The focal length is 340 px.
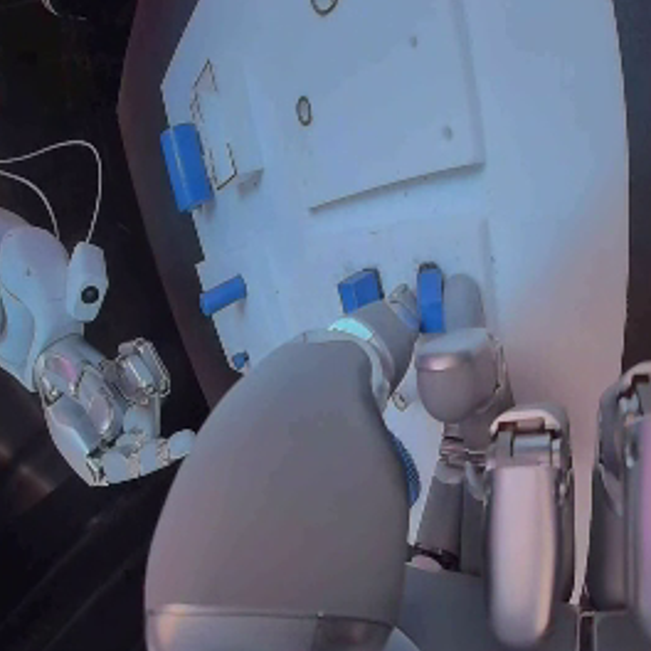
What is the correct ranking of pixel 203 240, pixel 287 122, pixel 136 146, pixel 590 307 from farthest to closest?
pixel 136 146, pixel 203 240, pixel 287 122, pixel 590 307

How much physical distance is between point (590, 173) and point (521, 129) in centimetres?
2.7

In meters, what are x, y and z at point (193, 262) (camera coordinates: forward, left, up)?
(0.432, 0.175, 0.068)

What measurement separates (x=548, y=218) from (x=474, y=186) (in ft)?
0.10

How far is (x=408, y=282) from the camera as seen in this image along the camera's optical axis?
5.85 inches

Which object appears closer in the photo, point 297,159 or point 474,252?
point 474,252

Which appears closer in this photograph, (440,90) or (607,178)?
(607,178)

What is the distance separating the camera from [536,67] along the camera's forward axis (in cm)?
8.3

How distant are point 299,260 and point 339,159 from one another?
0.08 meters

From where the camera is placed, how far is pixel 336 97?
0.14 m

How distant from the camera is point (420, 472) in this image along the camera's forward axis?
0.20 meters

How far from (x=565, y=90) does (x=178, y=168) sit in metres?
0.28

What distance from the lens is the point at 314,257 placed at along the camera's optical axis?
20.5 cm

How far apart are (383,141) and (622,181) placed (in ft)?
0.30

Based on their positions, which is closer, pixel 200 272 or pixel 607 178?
pixel 607 178

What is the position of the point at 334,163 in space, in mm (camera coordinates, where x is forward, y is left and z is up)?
(160, -2, 64)

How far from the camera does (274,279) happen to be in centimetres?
26.1

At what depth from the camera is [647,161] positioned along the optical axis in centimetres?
6.6

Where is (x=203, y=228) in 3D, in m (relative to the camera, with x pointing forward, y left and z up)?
(0.349, 0.132, 0.084)

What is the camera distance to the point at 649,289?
75 millimetres

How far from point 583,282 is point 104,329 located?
3.615 feet

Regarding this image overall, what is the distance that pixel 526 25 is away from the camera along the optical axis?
8.0cm

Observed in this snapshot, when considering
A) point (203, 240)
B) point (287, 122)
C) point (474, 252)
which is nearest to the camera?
point (474, 252)
